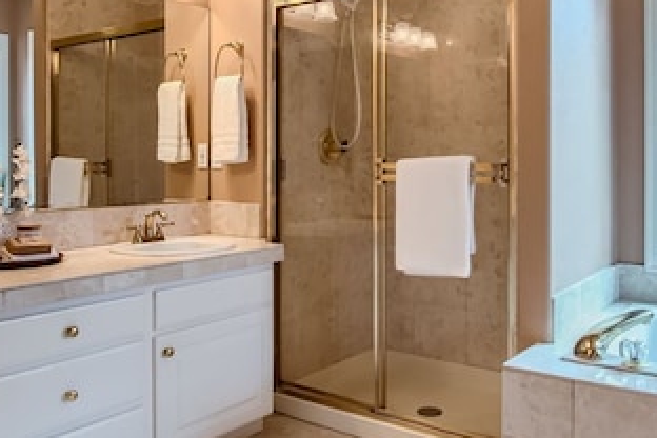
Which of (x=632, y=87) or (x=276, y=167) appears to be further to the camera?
(x=276, y=167)

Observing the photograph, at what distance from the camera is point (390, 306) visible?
3185mm

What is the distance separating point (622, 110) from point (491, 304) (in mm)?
1159

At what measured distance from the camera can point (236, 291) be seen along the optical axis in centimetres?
257

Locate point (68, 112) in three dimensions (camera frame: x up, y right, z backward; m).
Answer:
(0.44, -1.05, -2.57)

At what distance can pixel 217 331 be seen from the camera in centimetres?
250

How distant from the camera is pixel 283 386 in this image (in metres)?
3.10

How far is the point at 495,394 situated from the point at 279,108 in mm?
1737

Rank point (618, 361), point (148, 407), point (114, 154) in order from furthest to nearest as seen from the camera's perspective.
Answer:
point (114, 154) → point (148, 407) → point (618, 361)

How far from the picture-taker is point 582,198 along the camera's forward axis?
2.27m

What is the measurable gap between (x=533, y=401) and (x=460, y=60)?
1.54 meters

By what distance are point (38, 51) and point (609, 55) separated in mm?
2333

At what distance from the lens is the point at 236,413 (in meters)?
2.60

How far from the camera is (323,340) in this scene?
3256 millimetres

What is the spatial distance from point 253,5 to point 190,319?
148 cm

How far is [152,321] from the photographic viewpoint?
2254 millimetres

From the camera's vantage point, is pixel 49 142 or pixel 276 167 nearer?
pixel 49 142

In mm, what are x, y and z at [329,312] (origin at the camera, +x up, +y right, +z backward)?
(-469, 18, -3264)

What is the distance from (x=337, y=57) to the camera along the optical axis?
299 cm

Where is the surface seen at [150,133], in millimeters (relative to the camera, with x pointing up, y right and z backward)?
(400, -802, -2872)

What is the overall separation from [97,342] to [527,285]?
56.5 inches

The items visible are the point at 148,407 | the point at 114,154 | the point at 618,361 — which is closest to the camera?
the point at 618,361

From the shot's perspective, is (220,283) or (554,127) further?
(220,283)
